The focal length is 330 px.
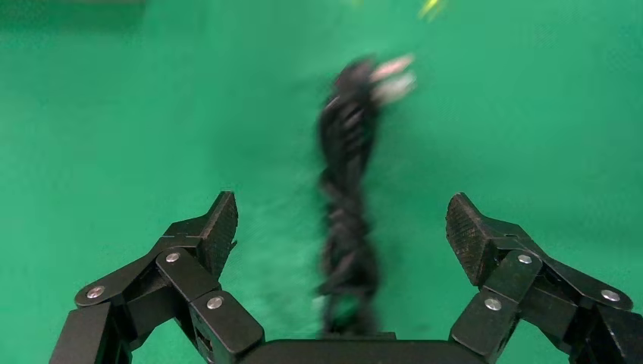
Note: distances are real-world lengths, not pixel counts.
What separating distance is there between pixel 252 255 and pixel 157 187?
7.7cm

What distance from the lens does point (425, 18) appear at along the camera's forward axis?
7.90 inches

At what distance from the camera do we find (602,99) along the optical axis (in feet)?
0.651

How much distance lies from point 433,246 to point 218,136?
0.509 feet

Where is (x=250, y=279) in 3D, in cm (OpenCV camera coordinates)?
(-4.7, 6.2, 21.8)

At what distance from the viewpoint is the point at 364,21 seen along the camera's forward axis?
0.203 meters

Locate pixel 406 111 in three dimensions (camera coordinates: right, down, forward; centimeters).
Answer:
(5.2, -4.6, 20.6)

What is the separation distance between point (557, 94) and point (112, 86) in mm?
282

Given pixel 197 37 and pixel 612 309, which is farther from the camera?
pixel 197 37

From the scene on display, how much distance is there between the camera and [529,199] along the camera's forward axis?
0.205m

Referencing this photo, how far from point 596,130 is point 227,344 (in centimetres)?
23.7

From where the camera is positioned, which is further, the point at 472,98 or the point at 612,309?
the point at 472,98

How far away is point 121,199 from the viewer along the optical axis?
0.220 m

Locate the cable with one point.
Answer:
(347, 205)

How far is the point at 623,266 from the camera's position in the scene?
8.04 inches

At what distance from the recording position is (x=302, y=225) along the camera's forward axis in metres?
0.214

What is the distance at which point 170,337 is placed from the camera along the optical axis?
0.736ft

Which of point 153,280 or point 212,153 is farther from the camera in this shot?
point 212,153
